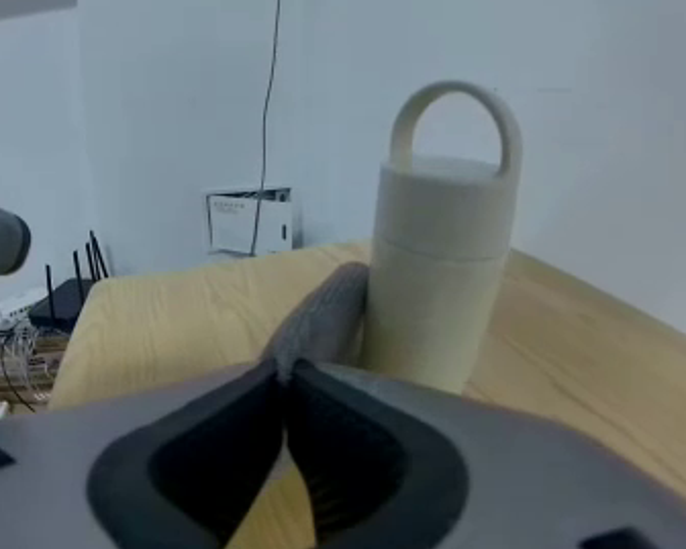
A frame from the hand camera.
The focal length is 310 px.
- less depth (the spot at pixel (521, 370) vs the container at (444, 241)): The container at (444, 241)
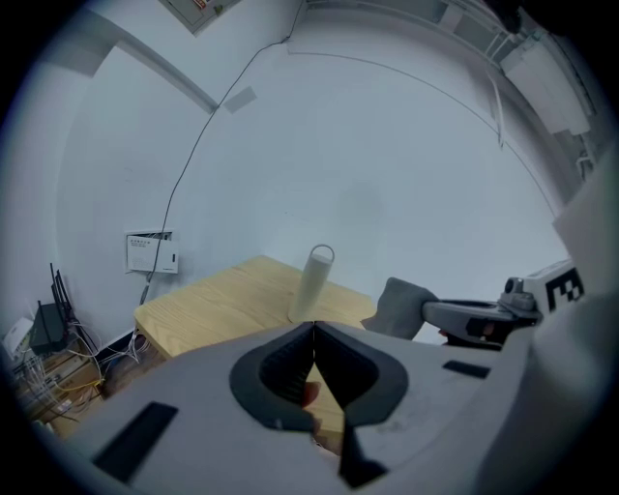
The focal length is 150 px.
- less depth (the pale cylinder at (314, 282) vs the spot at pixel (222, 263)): The pale cylinder at (314, 282)
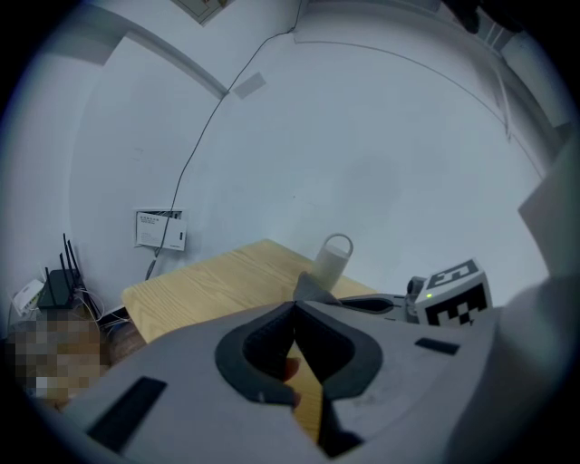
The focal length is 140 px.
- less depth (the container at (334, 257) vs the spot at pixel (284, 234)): The container at (334, 257)
